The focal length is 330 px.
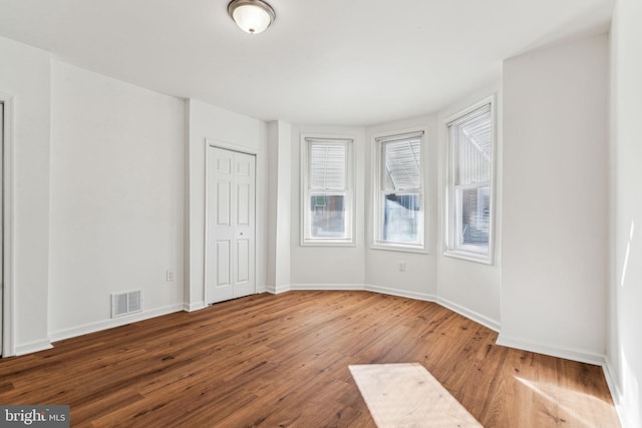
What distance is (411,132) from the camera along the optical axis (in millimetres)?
4652

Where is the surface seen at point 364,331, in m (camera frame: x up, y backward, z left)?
(-1.19, -3.30, -0.44)

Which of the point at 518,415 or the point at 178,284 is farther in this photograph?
the point at 178,284

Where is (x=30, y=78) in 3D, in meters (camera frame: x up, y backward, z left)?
(1.14, -2.75, 2.45)

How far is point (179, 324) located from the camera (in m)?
3.48

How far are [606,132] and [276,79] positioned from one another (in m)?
2.89

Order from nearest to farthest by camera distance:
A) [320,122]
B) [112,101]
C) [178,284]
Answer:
1. [112,101]
2. [178,284]
3. [320,122]

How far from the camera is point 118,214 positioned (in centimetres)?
341

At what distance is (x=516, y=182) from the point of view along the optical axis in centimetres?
284

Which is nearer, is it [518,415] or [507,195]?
[518,415]

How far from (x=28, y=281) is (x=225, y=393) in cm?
201

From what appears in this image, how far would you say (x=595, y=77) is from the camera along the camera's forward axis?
254 centimetres

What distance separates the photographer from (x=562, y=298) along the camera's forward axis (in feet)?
8.70

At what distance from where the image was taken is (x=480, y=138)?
146 inches

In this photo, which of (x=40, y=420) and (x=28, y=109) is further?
(x=28, y=109)

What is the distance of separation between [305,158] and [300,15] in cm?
290

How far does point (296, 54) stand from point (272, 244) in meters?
2.78

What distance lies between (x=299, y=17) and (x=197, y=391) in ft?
8.69

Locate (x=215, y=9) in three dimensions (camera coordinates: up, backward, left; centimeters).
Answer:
(140, -223, 72)

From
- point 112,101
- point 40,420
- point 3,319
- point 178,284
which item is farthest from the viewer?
point 178,284

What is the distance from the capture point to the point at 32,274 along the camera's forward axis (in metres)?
2.75

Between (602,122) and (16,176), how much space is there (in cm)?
466

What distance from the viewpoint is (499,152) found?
3.33m
